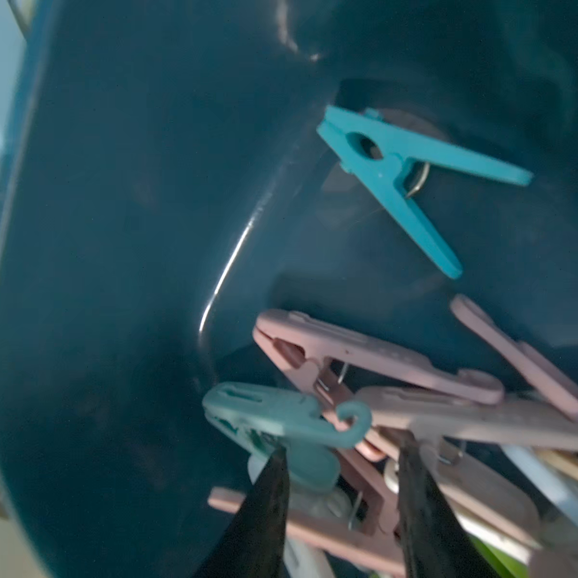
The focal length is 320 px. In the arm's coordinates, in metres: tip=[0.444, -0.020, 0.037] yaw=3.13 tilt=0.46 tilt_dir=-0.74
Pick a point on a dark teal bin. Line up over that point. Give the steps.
Dark teal bin: pixel (176, 215)
Spot straight below the gripper: (343, 451)
Error right in the image ~ -0.046 m
Error up in the image ~ 0.068 m
Image right, in the arm's axes = (cos(yaw), sin(yaw)) = (cos(3.13), sin(3.13)) = (-1.000, 0.012)
Image up, in the arm's axes = (-sin(yaw), cos(yaw)) = (-0.012, -1.000)
Move = error right * image right + error up * image up = -0.046 * (-1.000, 0.012) + 0.068 * (-0.012, -1.000) = (0.045, -0.069) m
Goal = tip + move = (0.444, -0.020) + (0.045, -0.069) = (0.489, -0.089) m
Distance to move = sqrt(0.045**2 + (-0.069)**2) = 0.082 m
Lined up to begin with (within 0.02 m)? 0.082 >= 0.02, so no
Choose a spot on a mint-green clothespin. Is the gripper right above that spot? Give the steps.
Mint-green clothespin: pixel (266, 418)
Spot straight below the gripper: (343, 451)
Error right in the image ~ -0.021 m
Error up in the image ~ 0.012 m
Image right, in the arm's axes = (cos(yaw), sin(yaw)) = (cos(3.13), sin(3.13)) = (-1.000, 0.012)
Image up, in the arm's axes = (-sin(yaw), cos(yaw)) = (-0.012, -1.000)
Move = error right * image right + error up * image up = -0.021 * (-1.000, 0.012) + 0.012 * (-0.012, -1.000) = (0.021, -0.012) m
Goal = tip + move = (0.444, -0.020) + (0.021, -0.012) = (0.465, -0.032) m
Distance to move = sqrt(0.021**2 + (-0.012)**2) = 0.024 m
Lined up (within 0.02 m)? 0.024 >= 0.02, so no
